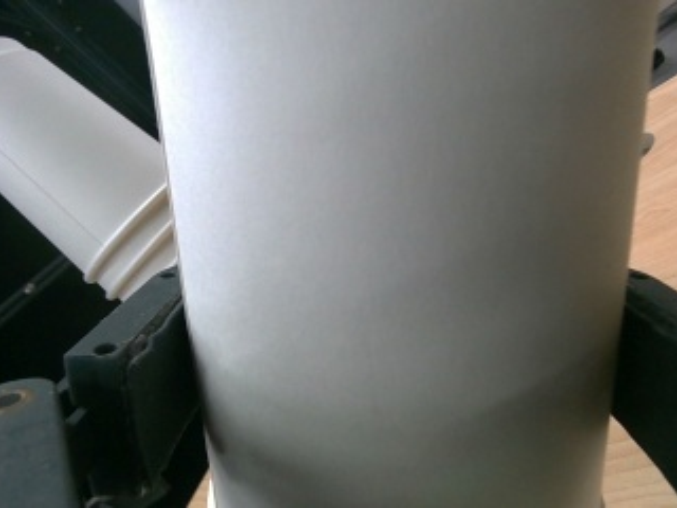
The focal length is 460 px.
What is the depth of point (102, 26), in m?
1.55
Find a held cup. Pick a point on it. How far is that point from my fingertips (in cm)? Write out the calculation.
Where the fingertips would meet: at (393, 280), depth ≈ 11.2 cm
Held cup: at (407, 244), depth ≈ 5.5 cm
Ahead = object depth - fingertip depth = 5.5 - 11.2 = -5.7 cm
Right of the fingertips ≈ -0.3 cm
Down from the fingertips ≈ -0.8 cm
Distance = √(ahead² + right² + down²) = √((-5.7)² + (-0.3)² + (-0.8)²) = 5.8 cm
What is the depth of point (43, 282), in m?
1.26
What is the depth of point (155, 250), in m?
0.23
